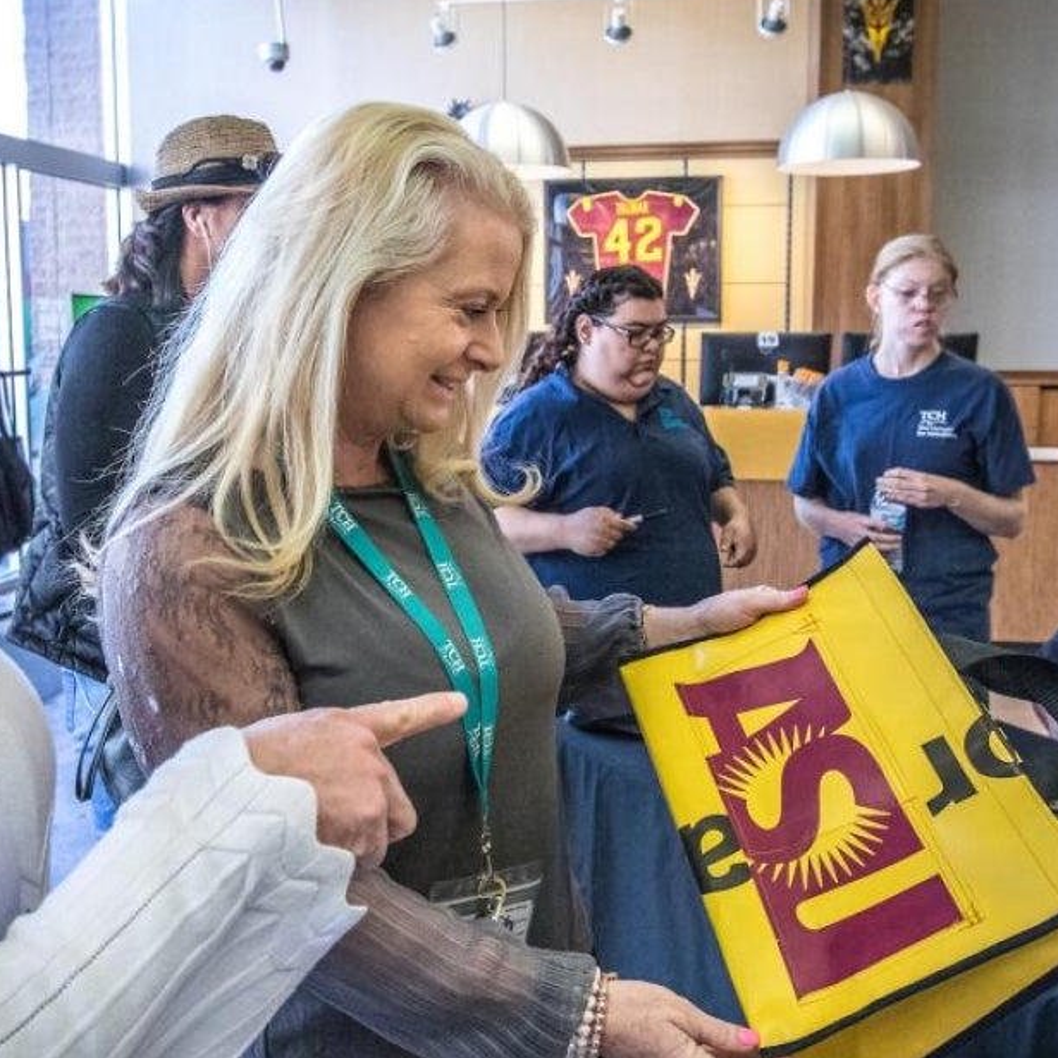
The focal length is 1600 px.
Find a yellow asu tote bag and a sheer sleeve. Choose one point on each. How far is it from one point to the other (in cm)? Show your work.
Yellow asu tote bag: at (862, 833), depth ≈ 126.0 cm
Sheer sleeve: at (399, 931), depth ≈ 115.6 cm
Gap in the image plane ≈ 36.9 cm
Depth gap = 126.0 - 115.6 = 10.4 cm
Total distance = √(gap in the image plane² + depth gap²) = √(36.9² + 10.4²) = 38.3 cm
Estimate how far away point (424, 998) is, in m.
1.166
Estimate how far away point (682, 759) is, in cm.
134.7
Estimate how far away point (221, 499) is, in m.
1.230
